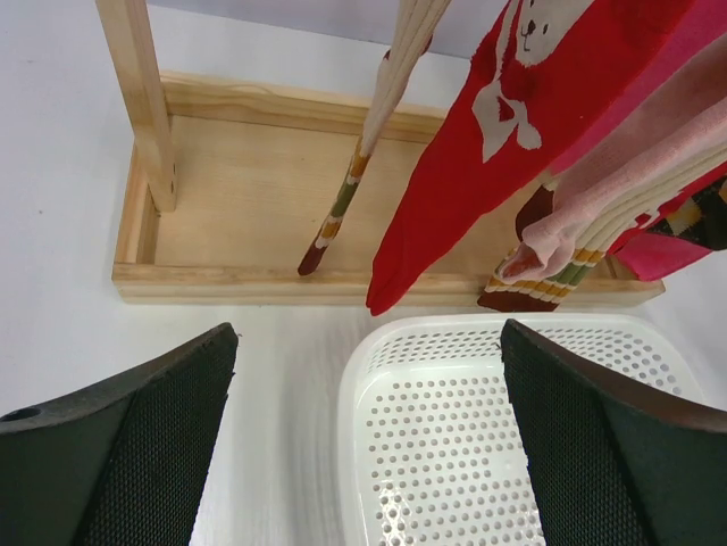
Next: the surface at (186, 454) or the surface at (709, 317), which is closer to the camera? Reply in plain English.
Answer: I'd say the surface at (186, 454).
Camera distance of the surface at (331, 425) (millimeters)? Reply in plain English.
Answer: 394 mm or so.
Looking at this photo, what's the depth of the surface at (554, 257) (millimeters)? Reply in plain English.
Answer: Looks like 240 mm.
Which has more distance from the camera: the surface at (113, 166) or the surface at (452, 223)? Reply in plain English.
Answer: The more distant is the surface at (113, 166).
